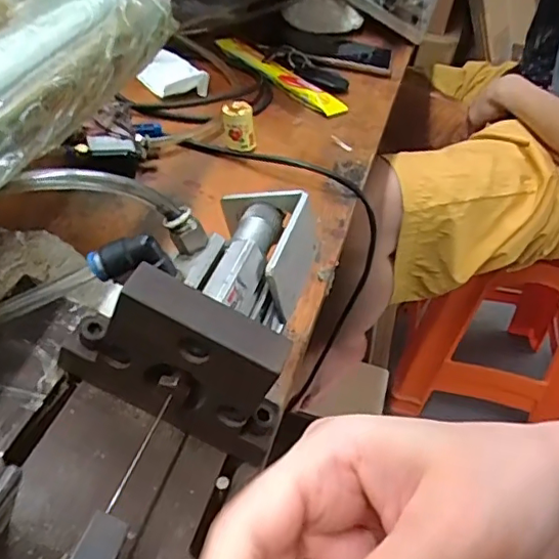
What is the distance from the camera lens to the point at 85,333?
10.14 inches

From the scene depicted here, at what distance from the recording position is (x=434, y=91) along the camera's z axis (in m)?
1.136

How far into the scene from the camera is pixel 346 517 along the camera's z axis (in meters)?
0.169

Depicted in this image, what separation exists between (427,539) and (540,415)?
1.116 metres

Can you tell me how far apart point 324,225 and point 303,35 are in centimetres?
49.4

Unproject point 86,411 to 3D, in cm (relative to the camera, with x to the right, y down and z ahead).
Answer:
(-8.7, 5.9, 26.1)

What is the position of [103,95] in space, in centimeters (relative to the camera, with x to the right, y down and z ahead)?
(-9.4, -9.9, 31.3)

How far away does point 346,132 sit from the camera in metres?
0.585

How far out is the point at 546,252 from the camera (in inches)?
32.32

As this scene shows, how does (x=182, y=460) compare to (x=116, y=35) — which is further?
(x=116, y=35)

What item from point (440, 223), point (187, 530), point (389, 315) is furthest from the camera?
point (389, 315)

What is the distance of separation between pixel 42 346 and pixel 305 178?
29.1 centimetres

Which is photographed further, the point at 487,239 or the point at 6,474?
the point at 487,239

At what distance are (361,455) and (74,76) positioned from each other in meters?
0.223

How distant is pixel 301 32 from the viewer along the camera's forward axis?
83.2 cm

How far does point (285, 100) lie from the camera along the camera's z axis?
615 mm

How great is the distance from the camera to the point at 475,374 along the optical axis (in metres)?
1.138

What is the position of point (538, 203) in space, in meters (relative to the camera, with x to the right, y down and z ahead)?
(0.334, -0.099, 0.751)

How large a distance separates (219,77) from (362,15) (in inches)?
11.30

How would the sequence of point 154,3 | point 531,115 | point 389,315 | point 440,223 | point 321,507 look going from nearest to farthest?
point 321,507 → point 154,3 → point 440,223 → point 531,115 → point 389,315

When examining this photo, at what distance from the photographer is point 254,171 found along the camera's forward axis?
1.680ft

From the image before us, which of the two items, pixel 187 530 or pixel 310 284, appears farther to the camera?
pixel 310 284

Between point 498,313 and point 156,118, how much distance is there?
3.612 feet
